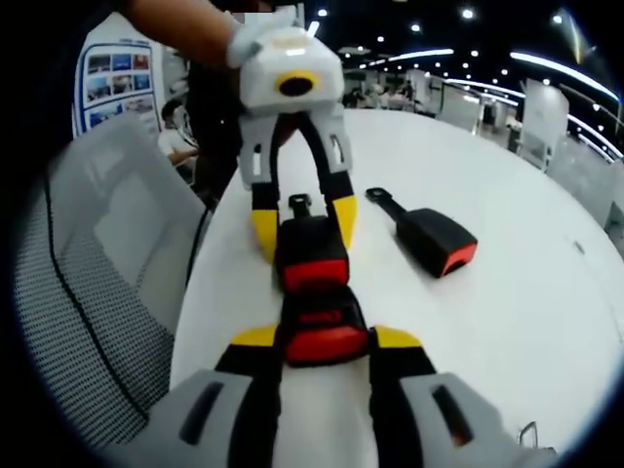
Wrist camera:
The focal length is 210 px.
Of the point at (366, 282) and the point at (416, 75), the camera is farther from the point at (416, 75).
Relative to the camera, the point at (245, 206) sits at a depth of 10 inches.
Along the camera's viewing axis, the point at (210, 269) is 7 inches out.
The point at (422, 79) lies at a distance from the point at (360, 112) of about 197 inches.
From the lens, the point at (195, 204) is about 9 inches away.
